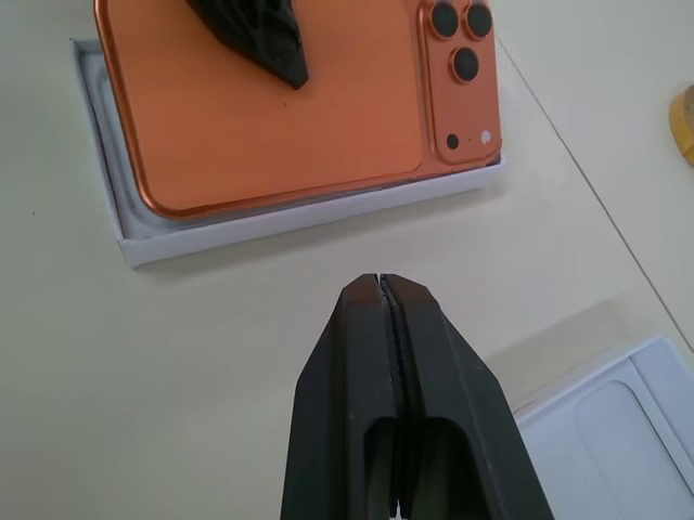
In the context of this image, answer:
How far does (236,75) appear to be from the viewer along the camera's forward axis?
15.3cm

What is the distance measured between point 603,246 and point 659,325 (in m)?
0.051

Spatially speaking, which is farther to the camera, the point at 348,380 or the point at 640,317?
the point at 640,317

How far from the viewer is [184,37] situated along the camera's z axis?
14.5 cm

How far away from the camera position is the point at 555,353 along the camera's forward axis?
202 millimetres

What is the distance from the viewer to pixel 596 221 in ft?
0.821

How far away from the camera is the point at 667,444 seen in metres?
0.190

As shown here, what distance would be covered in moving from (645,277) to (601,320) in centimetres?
5.2

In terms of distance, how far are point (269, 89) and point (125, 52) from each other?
0.160 ft

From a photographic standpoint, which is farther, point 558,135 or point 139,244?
point 558,135

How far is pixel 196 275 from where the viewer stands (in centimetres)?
17.0

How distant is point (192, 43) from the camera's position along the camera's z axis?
0.478ft

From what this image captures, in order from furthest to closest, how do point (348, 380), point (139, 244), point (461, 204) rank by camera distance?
point (461, 204) > point (139, 244) > point (348, 380)

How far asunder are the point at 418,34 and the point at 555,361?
0.162 metres

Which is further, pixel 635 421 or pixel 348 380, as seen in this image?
pixel 635 421

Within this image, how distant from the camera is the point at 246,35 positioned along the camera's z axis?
142 mm

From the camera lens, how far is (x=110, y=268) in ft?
0.532

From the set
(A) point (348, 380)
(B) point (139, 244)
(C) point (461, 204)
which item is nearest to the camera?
(A) point (348, 380)

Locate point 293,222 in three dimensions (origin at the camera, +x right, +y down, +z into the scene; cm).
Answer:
(-2.1, -1.6, 18.2)

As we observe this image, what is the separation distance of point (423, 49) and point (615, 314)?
0.167 meters

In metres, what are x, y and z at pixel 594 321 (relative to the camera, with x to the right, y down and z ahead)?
(0.130, 0.032, 0.218)

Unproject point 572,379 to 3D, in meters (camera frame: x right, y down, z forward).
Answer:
(0.106, 0.055, 0.196)
